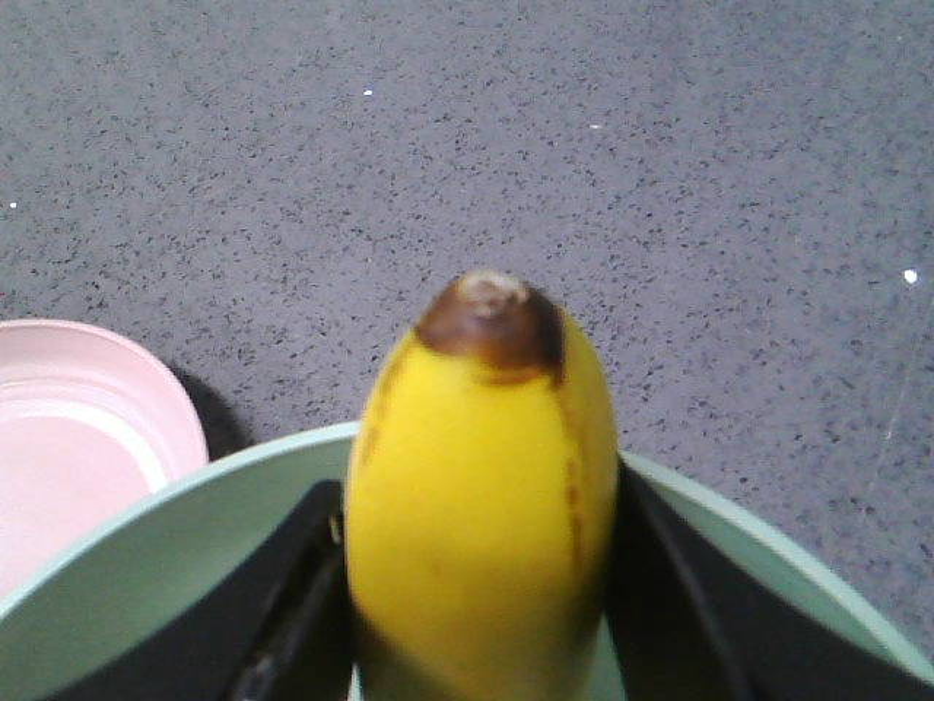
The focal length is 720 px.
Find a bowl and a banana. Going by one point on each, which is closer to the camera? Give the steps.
Bowl: at (161, 555), depth ≈ 15.1 cm
Banana: at (482, 482), depth ≈ 7.9 cm
Comparison: 7.9 < 15.1
Closer to the camera: banana
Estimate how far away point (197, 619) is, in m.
0.074
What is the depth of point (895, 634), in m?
0.117
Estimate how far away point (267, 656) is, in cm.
6.9
